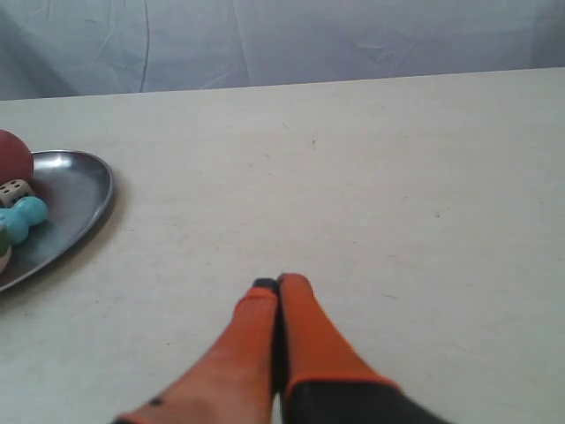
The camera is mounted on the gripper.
How far from the camera would you say the point at column 413, row 307 is? Report lengths in m. Tell me briefly.
It's 0.316m away.
Please tell me the depth of the point at column 367, row 233 as seen from the camera. Report lengths in m. Tell me briefly.
Close to 0.384m.
Which of the point at column 528, row 324 and the point at column 415, row 51 is the camera farther from? Tell me briefly.
That would be the point at column 415, row 51.
What depth would a depth sensor at the camera report for the point at column 485, row 244? Report lengths in m. Tell me briefly.
Around 0.356m.
